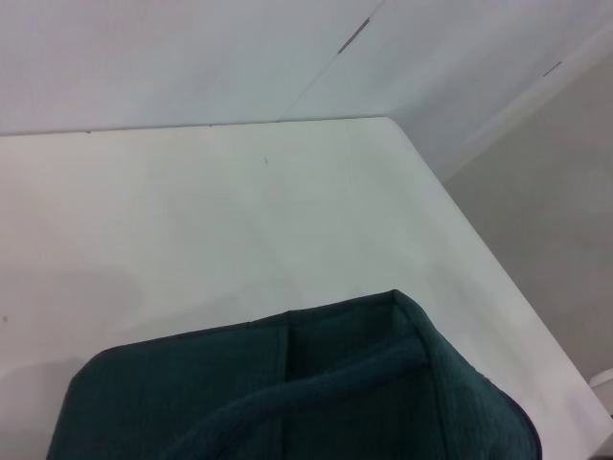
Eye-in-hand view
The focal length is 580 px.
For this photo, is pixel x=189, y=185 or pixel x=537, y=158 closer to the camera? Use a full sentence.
The nearer to the camera, of pixel x=189, y=185 and pixel x=537, y=158, is pixel x=189, y=185.
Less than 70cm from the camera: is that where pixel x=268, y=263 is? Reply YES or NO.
YES
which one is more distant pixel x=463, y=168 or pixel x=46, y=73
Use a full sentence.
Of the two, pixel x=463, y=168 and pixel x=46, y=73, the farther is pixel x=463, y=168.
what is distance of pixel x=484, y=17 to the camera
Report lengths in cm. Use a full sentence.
The distance from the camera to pixel x=484, y=17 is 68cm.
